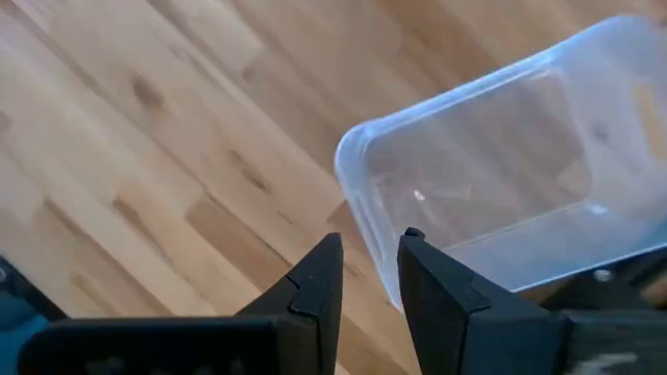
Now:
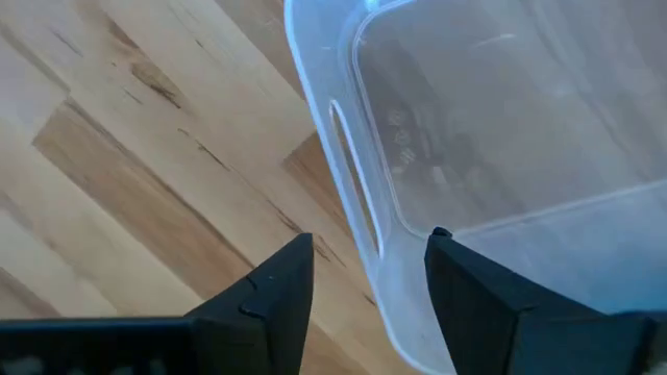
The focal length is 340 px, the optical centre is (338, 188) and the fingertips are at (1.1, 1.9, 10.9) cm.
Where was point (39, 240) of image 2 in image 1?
[180, 276]
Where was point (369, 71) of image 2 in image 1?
[374, 167]
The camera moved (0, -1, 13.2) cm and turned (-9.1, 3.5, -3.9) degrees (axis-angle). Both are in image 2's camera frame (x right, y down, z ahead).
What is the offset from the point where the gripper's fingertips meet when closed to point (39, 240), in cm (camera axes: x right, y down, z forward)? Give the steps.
In image 1: (180, 276)
Lens distortion: small
Corrected for the turn = (180, 276) rotated by (9.1, -3.5, 3.9) degrees = (155, 210)
Parallax in x = 155 - 39 = 116 px
Pixels from centre = 155 - 338 = -183 px
Depth = (focal length * move right - pixels from centre * move ahead) / parallax = (340 * 0 - (-183) * 13.2) / 116 = (0 - (-2415.6)) / 116 = 2415.6 / 116 = 20.8 cm
Right of the camera ≈ -18.6 cm
Down from the camera ≈ 3.2 cm
From the fingertips = (right, down, depth) - fingertips = (-18.6, 3.2, 20.8) - (1.1, 1.9, 10.9) = (-19.7, 1.3, 9.9) cm
Between the fingers? no
